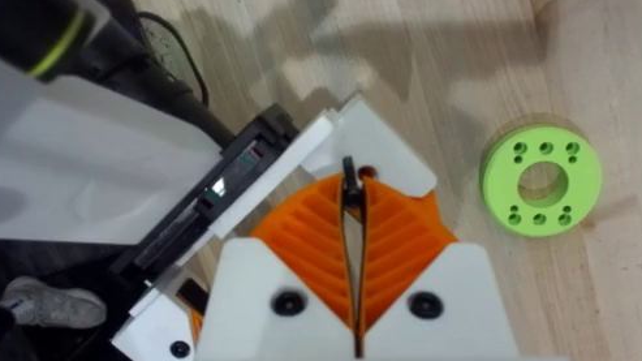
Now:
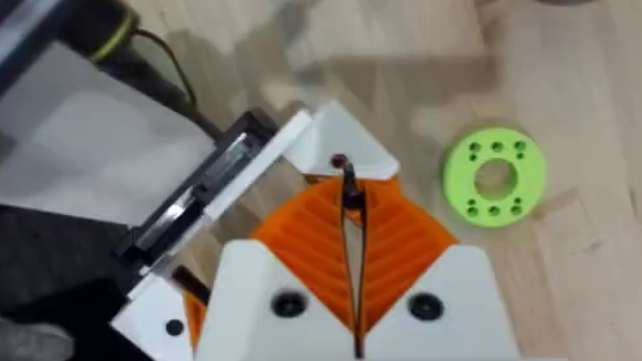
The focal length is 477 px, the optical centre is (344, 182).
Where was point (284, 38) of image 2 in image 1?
[309, 19]
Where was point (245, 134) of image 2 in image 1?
[256, 143]
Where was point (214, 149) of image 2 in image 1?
[220, 159]
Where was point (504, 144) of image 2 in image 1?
[554, 144]
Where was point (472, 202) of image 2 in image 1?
[514, 209]
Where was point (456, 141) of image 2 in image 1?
[499, 140]
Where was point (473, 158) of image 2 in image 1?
[518, 160]
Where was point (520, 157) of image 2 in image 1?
[572, 160]
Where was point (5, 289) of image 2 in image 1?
[42, 255]
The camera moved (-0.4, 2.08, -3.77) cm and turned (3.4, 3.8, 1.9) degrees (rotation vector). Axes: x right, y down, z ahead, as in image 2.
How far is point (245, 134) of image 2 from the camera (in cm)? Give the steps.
Match in image 1: (256, 143)
Lens distortion: small
Without the rotation = (256, 143) rotated by (-3.4, -3.8, -1.9) degrees = (222, 175)
Shift in y = 175 - 134 = 41 px
Pixels from centre = 175 - 182 = -7 px
Depth = (focal length * move down - pixels from centre * move ahead) / shift = (477 * 2.08 - (-7) * (-3.77)) / 41 = (992.16 - 26.39) / 41 = 965.77 / 41 = 23.6 cm
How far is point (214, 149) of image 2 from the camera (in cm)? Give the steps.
Match in image 1: (220, 159)
Lens distortion: small
Without the rotation = (220, 159) rotated by (-3.4, -3.8, -1.9) degrees = (185, 192)
Shift in y = 192 - 149 = 43 px
Pixels from centre = 192 - 182 = 10 px
Depth = (focal length * move down - pixels from centre * move ahead) / shift = (477 * 2.08 - 10 * (-3.77)) / 43 = (992.16 - (-37.7)) / 43 = 1029.86 / 43 = 24.0 cm
